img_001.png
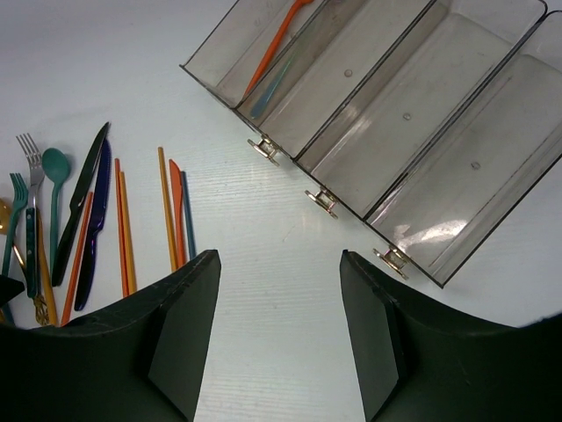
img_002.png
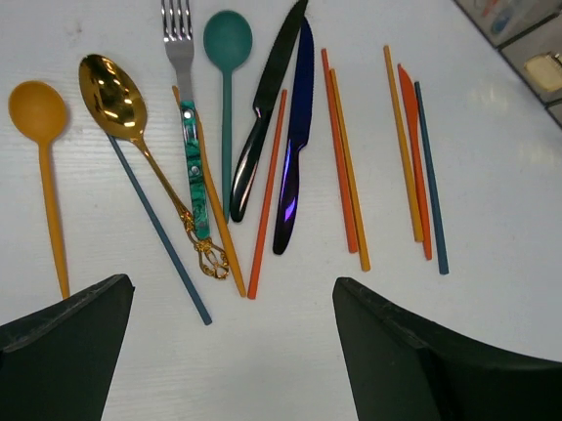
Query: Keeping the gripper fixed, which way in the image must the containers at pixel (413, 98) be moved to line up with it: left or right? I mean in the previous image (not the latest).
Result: left
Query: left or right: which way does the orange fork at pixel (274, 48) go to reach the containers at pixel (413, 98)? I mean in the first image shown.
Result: right
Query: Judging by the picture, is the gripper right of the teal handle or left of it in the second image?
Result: right
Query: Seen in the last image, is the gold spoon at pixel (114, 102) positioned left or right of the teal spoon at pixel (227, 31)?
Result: left
